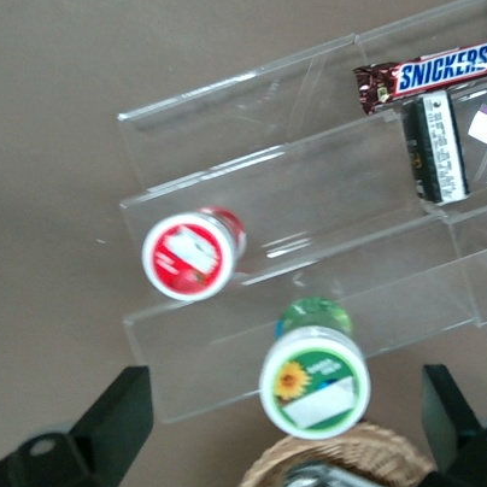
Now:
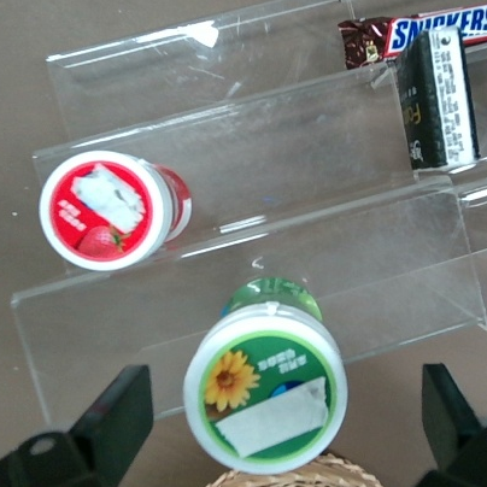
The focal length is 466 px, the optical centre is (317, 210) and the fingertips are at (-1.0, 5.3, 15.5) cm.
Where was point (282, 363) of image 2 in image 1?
[323, 368]
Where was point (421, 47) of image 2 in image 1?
[417, 110]
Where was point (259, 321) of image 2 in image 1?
[307, 341]
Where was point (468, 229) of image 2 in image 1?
[463, 250]
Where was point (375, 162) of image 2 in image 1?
[389, 191]
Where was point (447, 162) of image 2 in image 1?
[443, 199]
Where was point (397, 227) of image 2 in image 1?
[404, 253]
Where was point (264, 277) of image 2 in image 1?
[306, 297]
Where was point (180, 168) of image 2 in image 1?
[233, 207]
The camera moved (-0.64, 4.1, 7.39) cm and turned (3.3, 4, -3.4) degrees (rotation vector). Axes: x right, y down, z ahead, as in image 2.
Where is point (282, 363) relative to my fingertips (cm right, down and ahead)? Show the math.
In image 1: (323, 368)
Lens distortion: small
With the camera's turn undone = (323, 368) rotated by (-3.3, -4, 3.4) degrees = (280, 398)
Shift in y = 398 - 363 = 35 px
Pixels from centre = 398 - 210 = 188 px
Depth = (focal length × move down - pixels from centre × move ahead) / shift = (466 × 4.1 - 188 × 7.39) / 35 = (1910.6 - 1389.32) / 35 = 521.28 / 35 = 14.9 cm
Right of the camera = (x - centre x) × depth / focal length = (282 - 317) × 14.9 / 466 = -1.1 cm
Down from the camera = (y - centre y) × depth / focal length = (363 - 210) × 14.9 / 466 = 4.9 cm
From the fingertips = (right, down, depth) - fingertips = (-1.1, 4.9, 14.9) - (-1.0, 5.3, 15.5) = (-0.1, -0.4, -0.6) cm
Between the fingers? yes
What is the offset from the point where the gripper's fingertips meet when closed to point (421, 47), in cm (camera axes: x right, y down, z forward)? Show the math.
In image 1: (417, 110)
Lens distortion: small
With the camera's turn undone = (417, 110) rotated by (-3.3, -4, 3.4) degrees = (387, 144)
Shift in y = 144 - 47 = 97 px
Pixels from centre = 144 - 210 = -66 px
Depth = (focal length × move down - pixels from centre × move ahead) / shift = (466 × 4.1 - (-66) × 7.39) / 97 = (1910.6 - (-487.74)) / 97 = 2398.34 / 97 = 24.7 cm
Right of the camera = (x - centre x) × depth / focal length = (421 - 317) × 24.7 / 466 = 5.5 cm
Down from the camera = (y - centre y) × depth / focal length = (47 - 210) × 24.7 / 466 = -8.6 cm
From the fingertips = (right, down, depth) - fingertips = (5.5, -8.6, 24.7) - (-1.0, 5.3, 15.5) = (6.5, -13.9, 9.2) cm
Between the fingers? no
